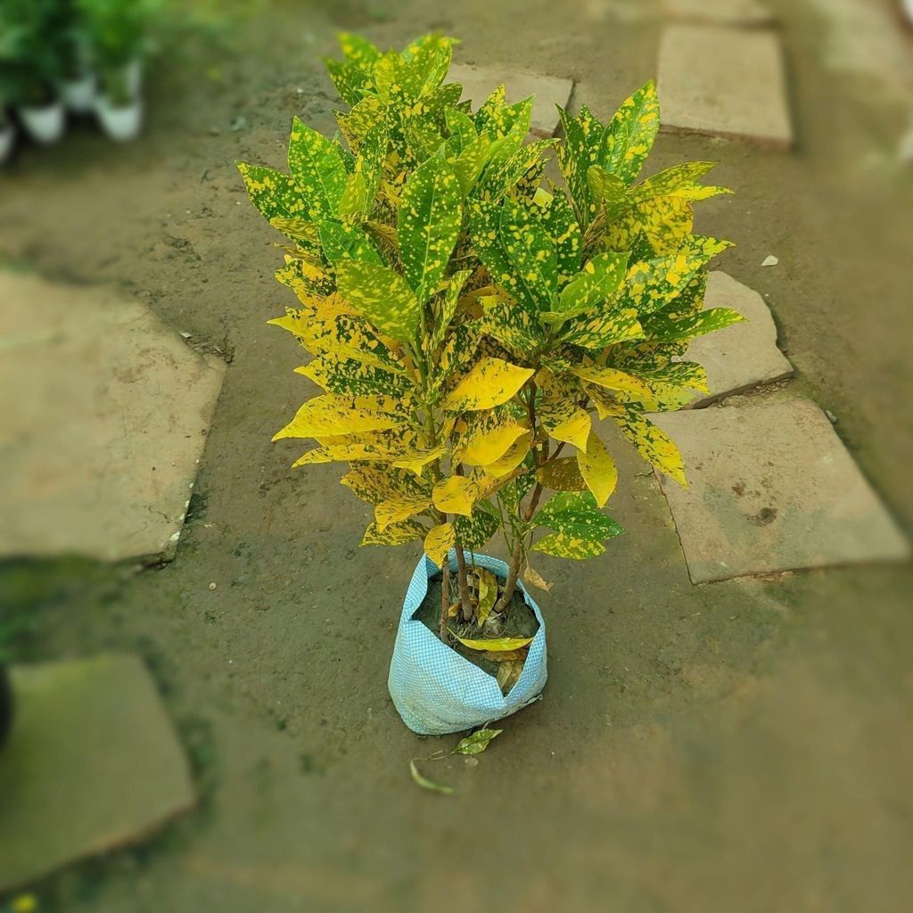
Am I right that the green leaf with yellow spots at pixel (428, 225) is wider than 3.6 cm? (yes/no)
Yes
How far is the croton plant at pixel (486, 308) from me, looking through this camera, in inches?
45.7 in
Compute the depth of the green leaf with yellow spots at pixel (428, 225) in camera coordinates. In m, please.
1.087 m
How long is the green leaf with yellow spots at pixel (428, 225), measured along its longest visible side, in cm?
15.0 cm
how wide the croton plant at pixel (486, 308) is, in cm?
62.2 cm
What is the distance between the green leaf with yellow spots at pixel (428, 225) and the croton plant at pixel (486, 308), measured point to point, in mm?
122 mm
